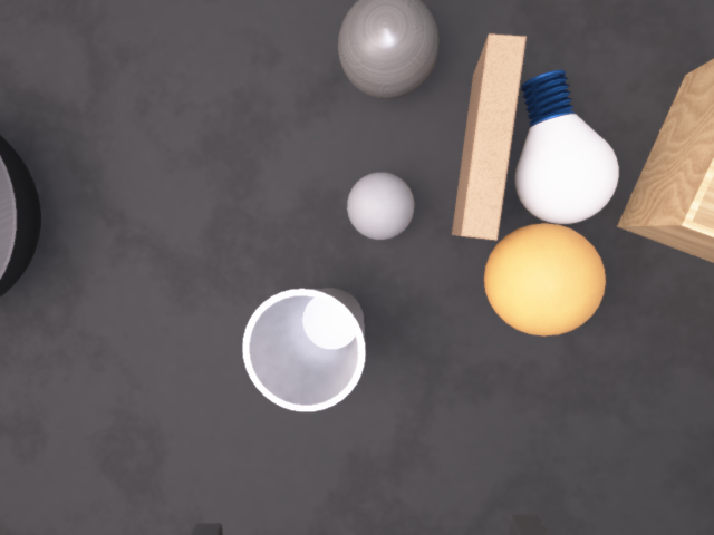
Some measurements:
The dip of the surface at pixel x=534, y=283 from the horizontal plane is 22 deg.
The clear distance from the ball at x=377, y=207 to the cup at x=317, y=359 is 39 mm.
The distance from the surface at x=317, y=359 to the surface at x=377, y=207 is 108 mm.
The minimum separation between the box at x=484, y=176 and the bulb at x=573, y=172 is 8 mm.
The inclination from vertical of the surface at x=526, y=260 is 52 deg.
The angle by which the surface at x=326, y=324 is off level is 0 deg.
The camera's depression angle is 82 deg.
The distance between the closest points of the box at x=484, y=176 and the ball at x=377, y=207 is 27 mm.
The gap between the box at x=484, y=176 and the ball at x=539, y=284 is 7 mm.
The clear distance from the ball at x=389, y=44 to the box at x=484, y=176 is 25 mm.
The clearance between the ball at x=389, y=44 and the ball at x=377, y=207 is 44 mm.
